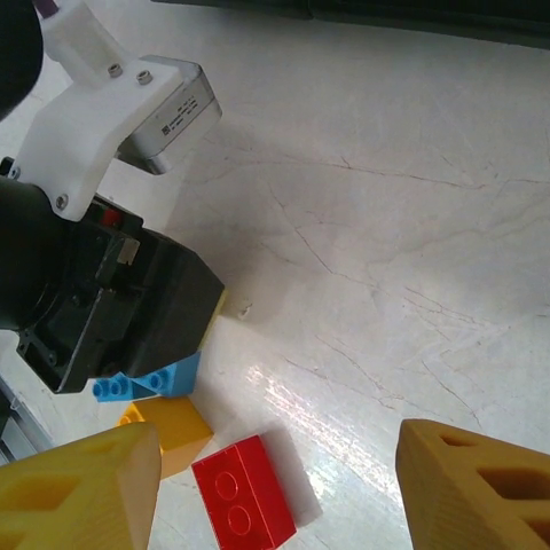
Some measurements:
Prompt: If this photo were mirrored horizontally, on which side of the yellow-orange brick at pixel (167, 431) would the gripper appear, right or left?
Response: Left

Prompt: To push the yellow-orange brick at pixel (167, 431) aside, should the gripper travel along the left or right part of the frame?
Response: Left

